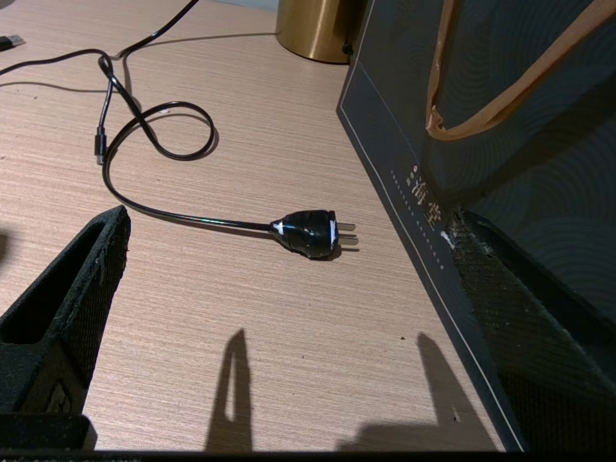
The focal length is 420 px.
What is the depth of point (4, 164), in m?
0.311
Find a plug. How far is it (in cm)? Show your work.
Location: (307, 230)
Edge pixels: (312, 210), (315, 258)
Size in pixels = √((315 - 312)² + (258 - 210)²) = 48 px
True size ≈ 3.2 cm
Distance from the camera = focal length · true size / size in pixels = 420 · 3.2 / 48 = 28.0 cm
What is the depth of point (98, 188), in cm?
30.6
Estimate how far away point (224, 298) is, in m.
0.259
